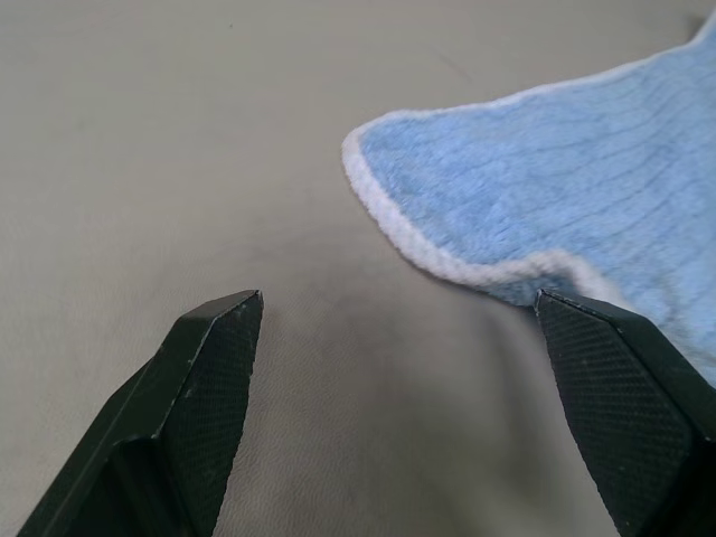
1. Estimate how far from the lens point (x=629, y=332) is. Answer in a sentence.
Point (x=629, y=332) sits about 7.2 cm away.
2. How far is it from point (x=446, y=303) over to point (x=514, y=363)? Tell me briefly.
roughly 2.5 cm
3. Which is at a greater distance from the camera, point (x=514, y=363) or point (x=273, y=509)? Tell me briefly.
Farther: point (x=514, y=363)
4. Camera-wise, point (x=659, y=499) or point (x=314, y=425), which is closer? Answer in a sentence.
The closer one is point (x=659, y=499).
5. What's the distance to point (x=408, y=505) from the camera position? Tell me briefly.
About 9.9 cm.
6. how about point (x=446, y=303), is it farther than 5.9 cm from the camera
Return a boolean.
true
